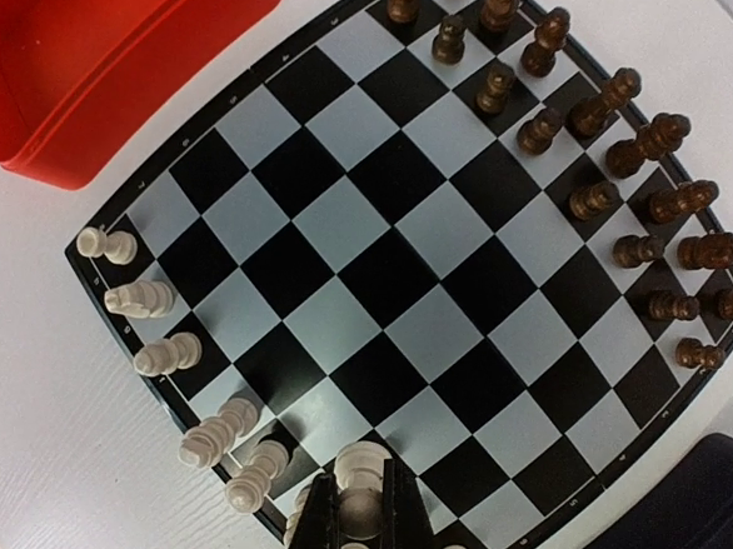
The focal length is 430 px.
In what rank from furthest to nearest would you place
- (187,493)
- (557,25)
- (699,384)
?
(187,493) > (699,384) > (557,25)

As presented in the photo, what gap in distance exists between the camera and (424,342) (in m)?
0.184

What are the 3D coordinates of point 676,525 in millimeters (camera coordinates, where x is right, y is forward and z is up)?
(157, 152, -127)

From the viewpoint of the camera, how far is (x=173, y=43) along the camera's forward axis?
0.178 metres

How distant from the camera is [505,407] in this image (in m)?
0.181

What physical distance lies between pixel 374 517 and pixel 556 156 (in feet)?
0.554

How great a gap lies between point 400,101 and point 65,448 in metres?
0.279

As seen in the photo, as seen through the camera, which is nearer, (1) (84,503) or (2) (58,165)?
(2) (58,165)

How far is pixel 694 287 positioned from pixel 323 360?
19.1cm

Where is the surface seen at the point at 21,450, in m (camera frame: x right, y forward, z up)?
(-0.234, 0.210, -0.121)

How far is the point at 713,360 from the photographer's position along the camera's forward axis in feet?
0.499

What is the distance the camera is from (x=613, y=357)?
17.9 cm

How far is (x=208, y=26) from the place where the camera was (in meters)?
0.186

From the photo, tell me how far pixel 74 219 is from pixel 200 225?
3.81 inches

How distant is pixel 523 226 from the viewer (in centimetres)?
18.3

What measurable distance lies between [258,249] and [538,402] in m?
0.145

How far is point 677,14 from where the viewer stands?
19.7cm

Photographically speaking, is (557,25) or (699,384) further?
(699,384)

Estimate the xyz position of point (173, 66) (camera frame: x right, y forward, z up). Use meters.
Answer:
(-0.101, 0.193, 0.109)

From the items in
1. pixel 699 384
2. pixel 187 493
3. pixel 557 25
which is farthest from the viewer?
pixel 187 493

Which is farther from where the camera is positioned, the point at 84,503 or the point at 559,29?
the point at 84,503

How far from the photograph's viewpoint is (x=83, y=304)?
21.0cm

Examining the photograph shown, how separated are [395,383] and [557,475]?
0.094 meters
